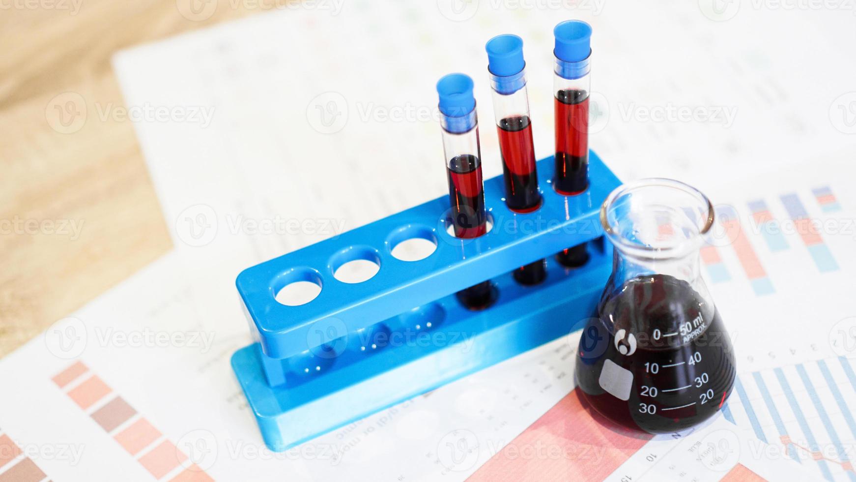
delta depth pixel (139,249) vs pixel (461,91) in meters?
Answer:
0.100 metres
delta depth pixel (756,60) vs pixel (469,391) in meters?
Answer:
0.103 metres
Determine the distance from the erlenmeyer flask at (656,314) to the blue rack base at (419,351). (in meters)
Answer:
0.078 metres
what is distance of the erlenmeyer flask to the camera
(in meters)
Answer:
0.370 metres
Could you work out the distance between pixel (756,60) and pixel (469,391) in meters?
Answer:
0.197 metres
How far away does the blue rack base sit from the point where this was shot in meters?
Answer:
0.404 metres
